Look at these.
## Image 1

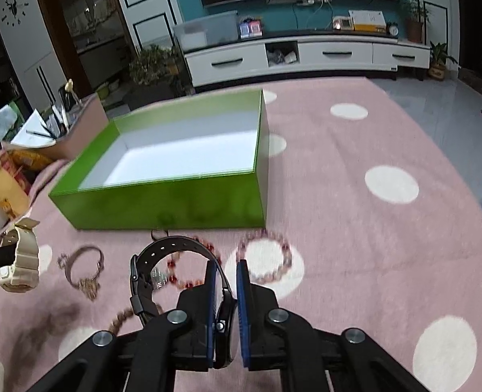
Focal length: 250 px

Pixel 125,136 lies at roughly 0.422 m from the camera.
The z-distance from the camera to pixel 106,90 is 2.784 m.
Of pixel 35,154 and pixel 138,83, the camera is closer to pixel 35,154.
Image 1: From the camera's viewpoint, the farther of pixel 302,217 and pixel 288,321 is pixel 302,217.
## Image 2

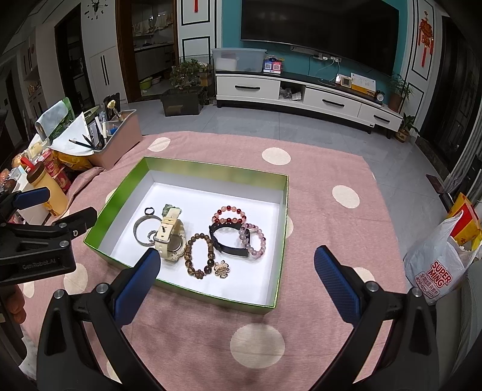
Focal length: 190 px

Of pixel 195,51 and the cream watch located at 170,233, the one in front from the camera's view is the cream watch located at 170,233.
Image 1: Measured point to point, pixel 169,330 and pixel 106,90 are 3.562 m apart.
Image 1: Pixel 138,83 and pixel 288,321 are 2.185 m apart.
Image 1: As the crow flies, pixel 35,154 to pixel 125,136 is 0.282 m.
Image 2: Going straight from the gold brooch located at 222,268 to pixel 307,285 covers 0.131 m.
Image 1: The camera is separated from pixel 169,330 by 0.065 m.
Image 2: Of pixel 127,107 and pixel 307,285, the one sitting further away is pixel 127,107.
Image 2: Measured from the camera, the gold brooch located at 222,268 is 0.248 m away.
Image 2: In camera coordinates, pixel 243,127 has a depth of 1.455 m.
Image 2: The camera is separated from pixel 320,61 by 1.399 m.
